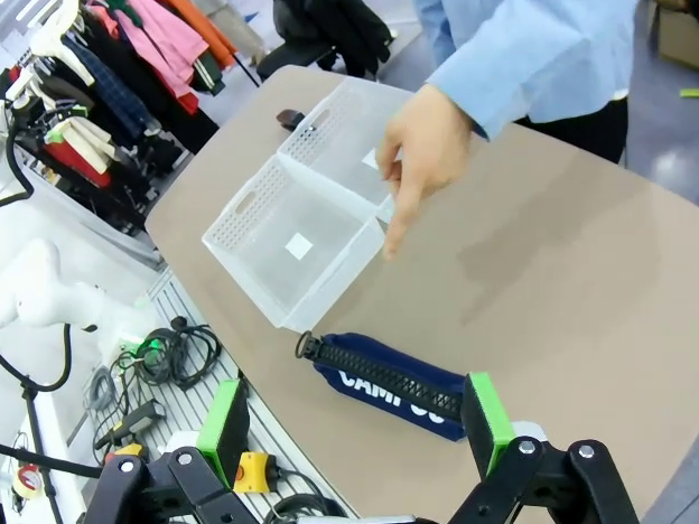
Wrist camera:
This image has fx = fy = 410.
The picture puts the spot at (149, 64) at a depth of 63.9 inches.
A string stretched from the spot at (426, 157) to the pouch at (384, 381) would measure 9.1 inches.
The vector from the spot at (268, 492) to the spot at (360, 501) has a length of 10.8 inches.
The pouch at (384, 381) lies at roughly 16.4 inches from the camera.
From the viewpoint of this photo, the spot at (625, 248) is 17.4 inches away.
Taking depth into account, the spot at (570, 370) and the spot at (149, 64) are 79.5 inches apart.
